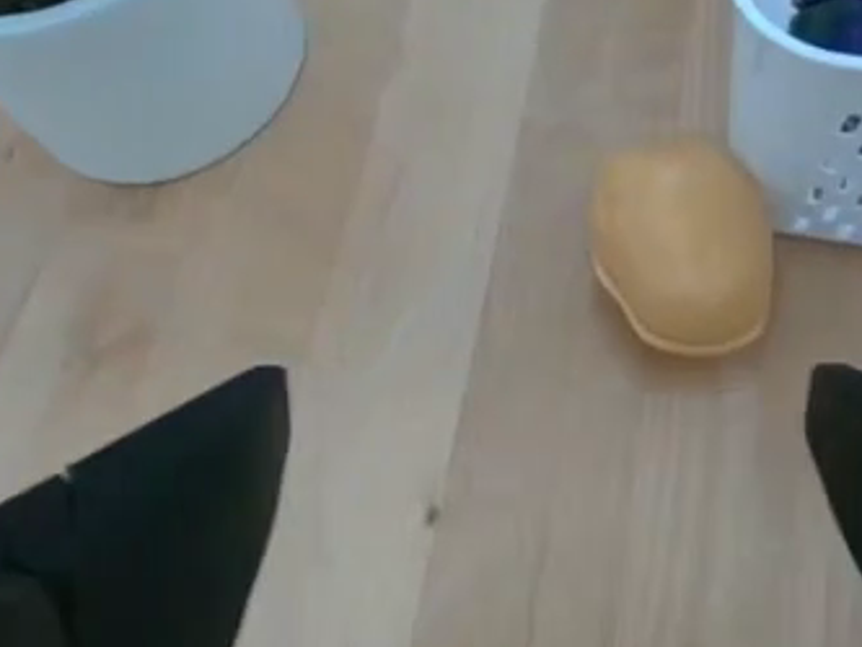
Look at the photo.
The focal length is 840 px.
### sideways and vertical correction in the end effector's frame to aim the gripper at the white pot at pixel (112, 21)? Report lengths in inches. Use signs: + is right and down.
-4.1, -1.6

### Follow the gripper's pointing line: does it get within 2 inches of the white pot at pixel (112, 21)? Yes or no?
No.

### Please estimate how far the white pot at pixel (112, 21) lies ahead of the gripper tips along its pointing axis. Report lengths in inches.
5.0

